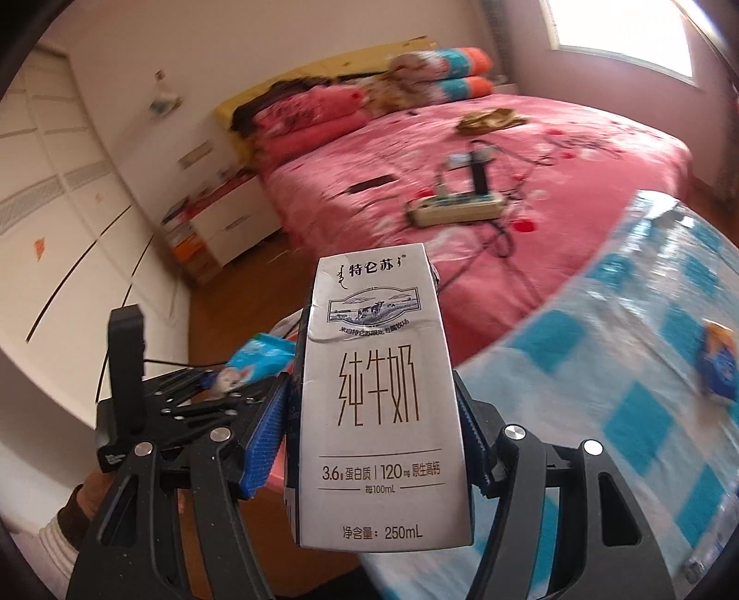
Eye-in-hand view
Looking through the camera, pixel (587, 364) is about 0.16 metres away.
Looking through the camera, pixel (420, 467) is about 0.07 metres away.
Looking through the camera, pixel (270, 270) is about 1.52 metres away.
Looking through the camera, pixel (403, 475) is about 0.07 metres away.
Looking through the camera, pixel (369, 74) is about 1.57 metres away.
